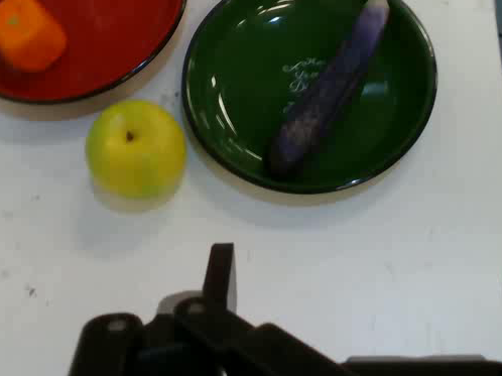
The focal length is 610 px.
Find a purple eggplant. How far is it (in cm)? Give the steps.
Pixel: (307, 123)
Edge pixels: (271, 173), (388, 10)
Span in the image = √((388 − 271)² + (173 − 10)²) = 201 px
Actual span ≈ 18.4 cm
Distance from the camera = focal length × actual span / span in the image = 610 × 18.4 / 201 = 55.8 cm
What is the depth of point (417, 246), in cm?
50.5
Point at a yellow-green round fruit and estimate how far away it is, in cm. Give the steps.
Pixel: (135, 148)
Edge pixels: (86, 149), (184, 149)
Span in the image = 184 − 86 = 98 px
Actual span ≈ 7.9 cm
Distance from the camera = focal length × actual span / span in the image = 610 × 7.9 / 98 = 49.2 cm
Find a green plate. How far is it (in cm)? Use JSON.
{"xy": [269, 37], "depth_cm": 59.1}
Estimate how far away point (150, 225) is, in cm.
53.2
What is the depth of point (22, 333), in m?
0.505
